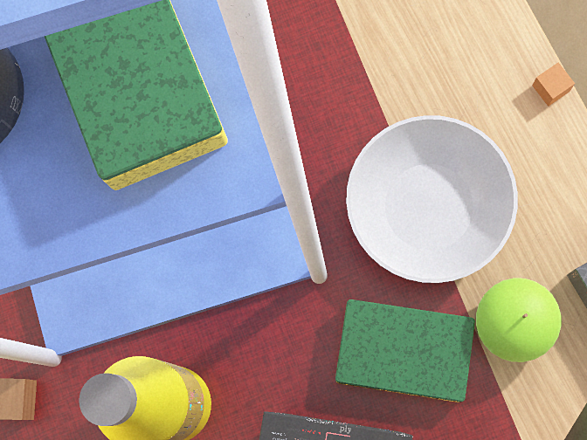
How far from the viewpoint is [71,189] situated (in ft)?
1.858

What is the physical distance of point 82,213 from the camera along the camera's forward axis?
0.564 meters

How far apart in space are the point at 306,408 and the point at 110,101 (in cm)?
37.9

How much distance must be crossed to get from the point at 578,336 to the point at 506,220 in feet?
0.358

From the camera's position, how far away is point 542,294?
0.799m

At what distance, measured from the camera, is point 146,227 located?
22.06 inches

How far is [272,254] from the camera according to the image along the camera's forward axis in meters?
0.854

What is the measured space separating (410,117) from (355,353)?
200mm

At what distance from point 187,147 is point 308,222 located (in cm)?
9.3

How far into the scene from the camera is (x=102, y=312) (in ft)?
2.800

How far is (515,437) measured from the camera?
830 mm

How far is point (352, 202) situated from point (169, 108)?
31.8 cm

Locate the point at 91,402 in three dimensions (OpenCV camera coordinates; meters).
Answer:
(-0.116, 0.105, 0.624)

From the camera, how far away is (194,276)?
854 mm

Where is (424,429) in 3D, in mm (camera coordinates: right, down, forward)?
(101, 162, 835)

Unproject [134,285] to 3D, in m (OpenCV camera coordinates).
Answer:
(-0.125, 0.052, 0.856)

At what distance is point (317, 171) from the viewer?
87.8 centimetres
